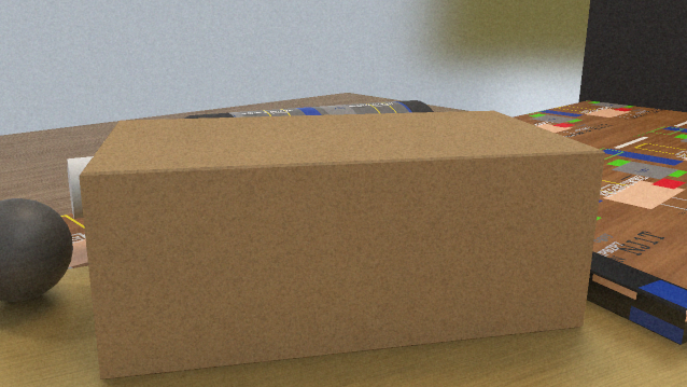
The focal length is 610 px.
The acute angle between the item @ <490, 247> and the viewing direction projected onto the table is 77°.
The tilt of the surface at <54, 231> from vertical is 28°.
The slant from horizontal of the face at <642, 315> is 90°.
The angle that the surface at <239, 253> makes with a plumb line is 0°.
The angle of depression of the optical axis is 17°.
